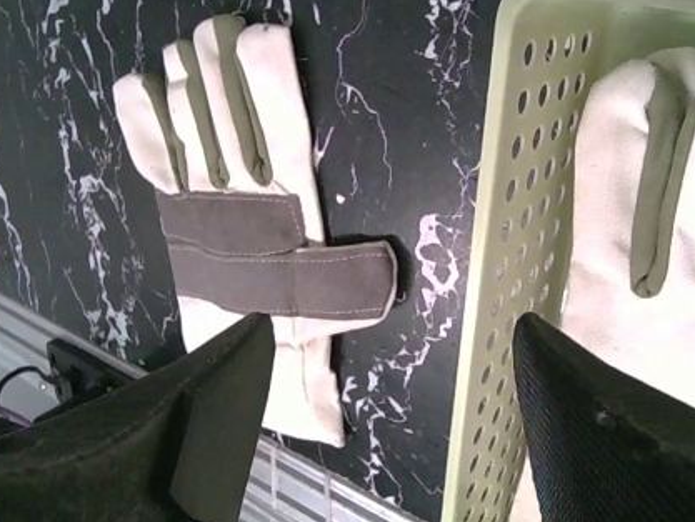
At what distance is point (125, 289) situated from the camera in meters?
0.520

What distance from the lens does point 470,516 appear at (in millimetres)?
285

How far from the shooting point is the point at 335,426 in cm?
41.4

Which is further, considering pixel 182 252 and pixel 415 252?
pixel 182 252

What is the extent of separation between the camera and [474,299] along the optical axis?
222 millimetres

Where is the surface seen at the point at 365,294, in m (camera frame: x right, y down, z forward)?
(0.010, 0.017, 0.348)

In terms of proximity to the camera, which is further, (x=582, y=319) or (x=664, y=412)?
(x=582, y=319)

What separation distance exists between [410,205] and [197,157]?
0.142 metres

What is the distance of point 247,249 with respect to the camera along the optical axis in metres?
0.392

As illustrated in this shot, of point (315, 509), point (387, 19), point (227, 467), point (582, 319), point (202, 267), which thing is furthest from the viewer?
point (315, 509)

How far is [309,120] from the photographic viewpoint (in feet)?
1.138

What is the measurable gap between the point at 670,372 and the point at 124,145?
0.369 metres

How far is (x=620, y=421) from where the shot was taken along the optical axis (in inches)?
3.26

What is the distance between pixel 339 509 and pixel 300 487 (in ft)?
0.112

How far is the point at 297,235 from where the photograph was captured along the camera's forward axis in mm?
375

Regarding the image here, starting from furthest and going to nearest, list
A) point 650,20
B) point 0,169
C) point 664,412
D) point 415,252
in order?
point 0,169 > point 415,252 > point 650,20 > point 664,412

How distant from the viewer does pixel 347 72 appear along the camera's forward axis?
1.063 feet

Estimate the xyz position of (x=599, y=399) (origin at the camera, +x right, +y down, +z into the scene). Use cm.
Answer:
(3.6, 2.0, 9.1)

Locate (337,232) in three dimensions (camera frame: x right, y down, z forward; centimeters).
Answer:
(-0.5, -1.6, 36.5)

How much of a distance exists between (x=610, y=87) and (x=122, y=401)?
0.192 metres

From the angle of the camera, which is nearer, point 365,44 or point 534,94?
point 534,94

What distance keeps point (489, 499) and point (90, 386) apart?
1.308 ft

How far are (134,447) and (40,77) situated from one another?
48.5 cm
